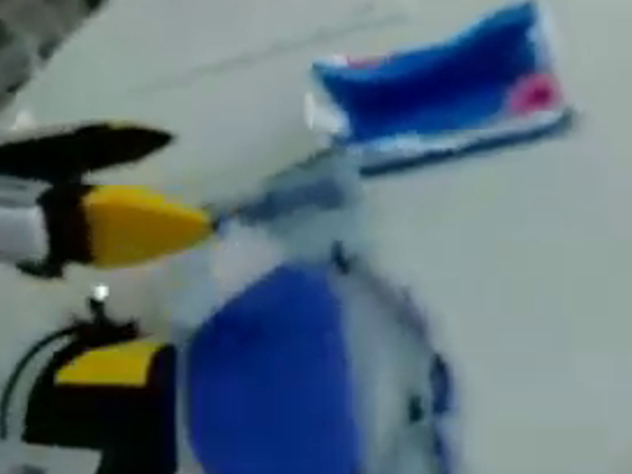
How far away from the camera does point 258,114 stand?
34.1 cm

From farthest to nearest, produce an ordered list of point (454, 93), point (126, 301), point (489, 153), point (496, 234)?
point (126, 301) > point (454, 93) > point (489, 153) > point (496, 234)

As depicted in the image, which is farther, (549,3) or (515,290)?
(549,3)

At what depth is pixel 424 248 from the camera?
20.9 centimetres

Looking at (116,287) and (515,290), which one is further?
(116,287)

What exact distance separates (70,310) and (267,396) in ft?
0.570

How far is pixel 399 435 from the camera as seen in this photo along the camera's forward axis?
0.155 meters

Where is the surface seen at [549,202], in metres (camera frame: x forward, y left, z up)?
(0.194, -0.099, 0.013)

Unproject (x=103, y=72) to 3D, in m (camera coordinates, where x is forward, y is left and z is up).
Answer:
(0.586, 0.293, 0.196)

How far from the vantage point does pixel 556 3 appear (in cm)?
28.9

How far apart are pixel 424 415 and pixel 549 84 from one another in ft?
0.582

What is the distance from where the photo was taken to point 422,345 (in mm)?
173

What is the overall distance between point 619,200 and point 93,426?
0.201 metres

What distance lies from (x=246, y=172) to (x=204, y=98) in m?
0.129

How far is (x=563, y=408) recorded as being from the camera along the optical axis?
142 millimetres

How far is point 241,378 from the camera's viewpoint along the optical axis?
7.48 inches

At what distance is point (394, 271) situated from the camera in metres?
0.198

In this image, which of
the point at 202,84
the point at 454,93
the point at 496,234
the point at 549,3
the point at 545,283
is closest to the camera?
the point at 545,283

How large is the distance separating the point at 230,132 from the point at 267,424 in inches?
8.66

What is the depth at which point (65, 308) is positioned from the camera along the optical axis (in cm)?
28.9

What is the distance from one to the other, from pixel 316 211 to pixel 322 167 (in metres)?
0.021

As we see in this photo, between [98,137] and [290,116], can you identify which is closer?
[98,137]

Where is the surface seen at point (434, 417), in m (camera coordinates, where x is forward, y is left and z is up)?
(0.154, -0.036, -0.061)
